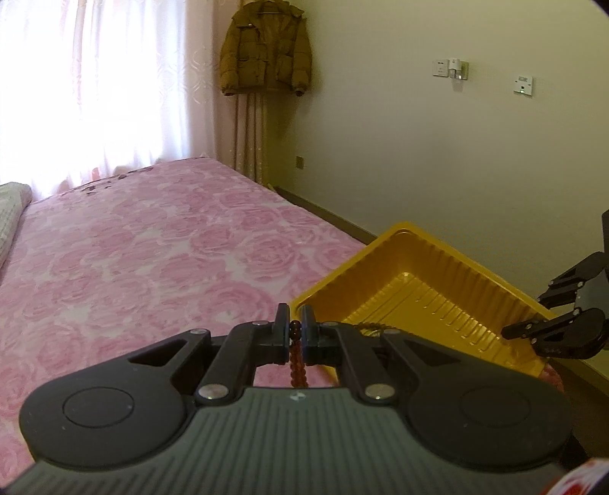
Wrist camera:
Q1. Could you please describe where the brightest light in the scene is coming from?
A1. The brightest light comes from the curtained window at the upper left.

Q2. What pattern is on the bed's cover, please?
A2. Pink roses

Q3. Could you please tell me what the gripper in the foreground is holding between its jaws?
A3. A strand of reddish-brown beads is held between the gripper's jaws.

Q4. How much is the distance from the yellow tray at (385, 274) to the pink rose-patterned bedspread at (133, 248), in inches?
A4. 21.1 in

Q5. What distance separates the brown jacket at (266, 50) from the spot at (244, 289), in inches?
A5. 67.5 in

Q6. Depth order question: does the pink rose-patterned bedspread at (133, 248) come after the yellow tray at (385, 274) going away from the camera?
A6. Yes

